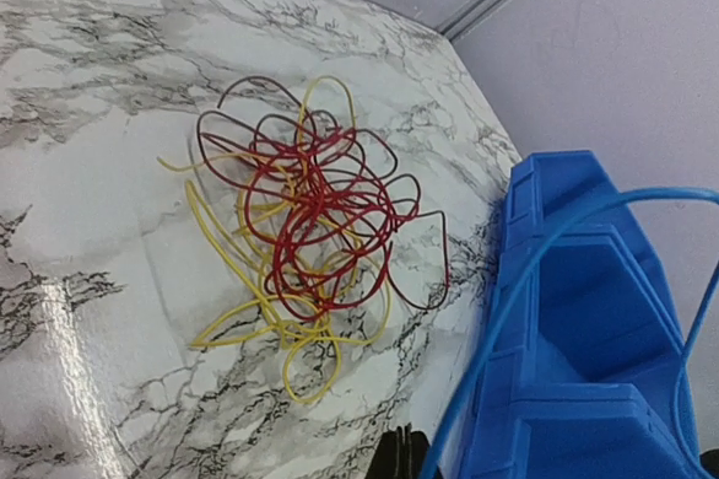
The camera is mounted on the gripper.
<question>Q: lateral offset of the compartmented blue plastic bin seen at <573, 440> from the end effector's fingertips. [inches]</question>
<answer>Around 4.1in right.</answer>
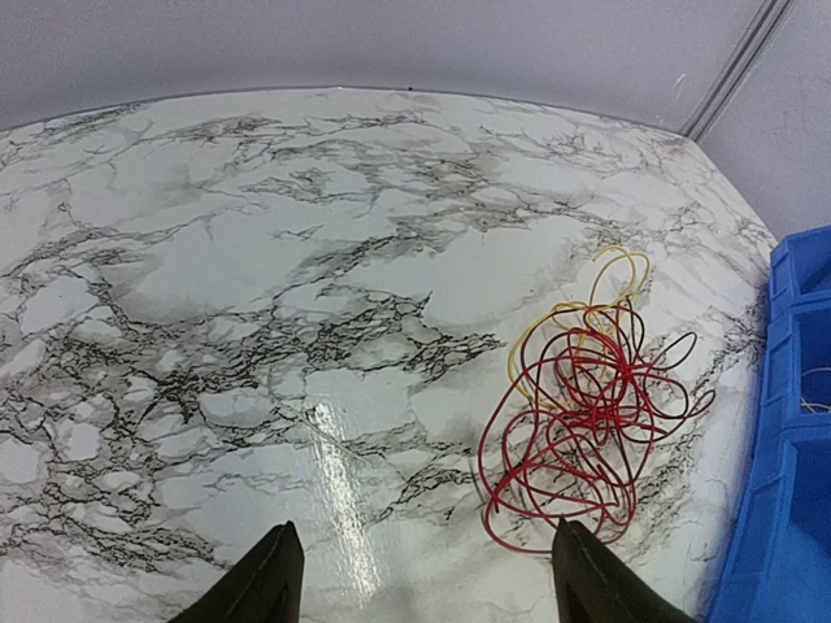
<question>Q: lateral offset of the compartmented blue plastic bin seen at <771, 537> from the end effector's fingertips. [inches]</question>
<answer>Around 8.0in right.</answer>
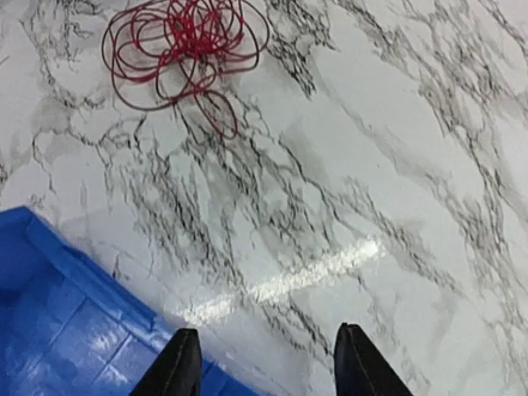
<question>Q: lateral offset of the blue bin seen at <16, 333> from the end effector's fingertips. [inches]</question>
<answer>Around 7.2in left.</answer>
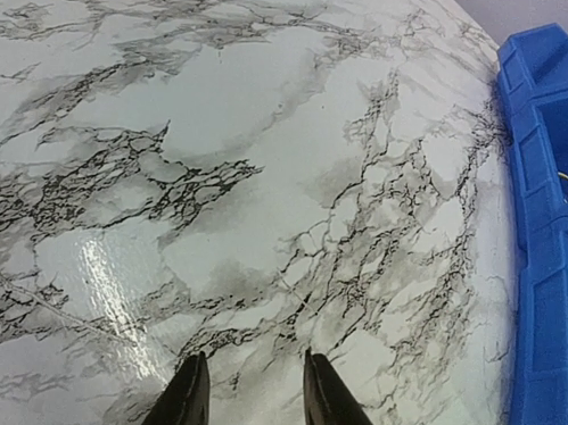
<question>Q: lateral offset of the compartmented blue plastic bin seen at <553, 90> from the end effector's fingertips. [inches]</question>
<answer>Around 11.5in right.</answer>
